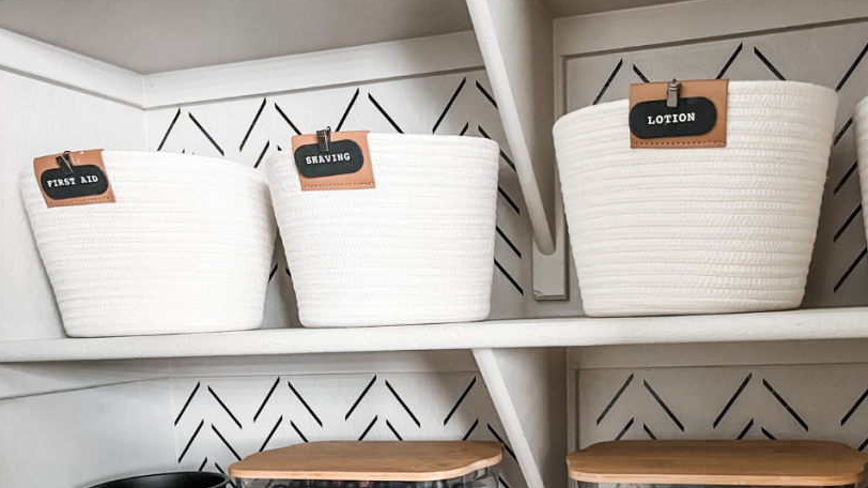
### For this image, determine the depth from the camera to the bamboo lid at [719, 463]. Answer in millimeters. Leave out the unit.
845

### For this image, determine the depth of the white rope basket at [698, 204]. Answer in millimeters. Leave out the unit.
775

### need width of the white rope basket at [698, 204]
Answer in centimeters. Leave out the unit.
21.5

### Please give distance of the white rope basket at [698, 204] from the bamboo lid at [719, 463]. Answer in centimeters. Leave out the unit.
22.5

